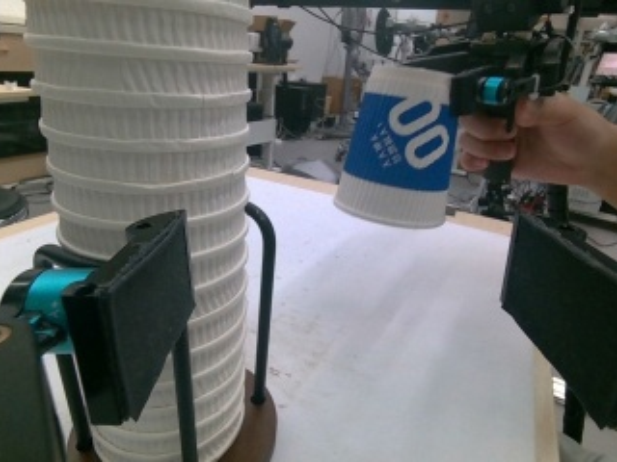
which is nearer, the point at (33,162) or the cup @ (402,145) The cup @ (402,145)
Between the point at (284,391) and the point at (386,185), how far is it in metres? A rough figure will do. 0.15 metres
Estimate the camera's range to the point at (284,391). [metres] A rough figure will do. 0.27 metres
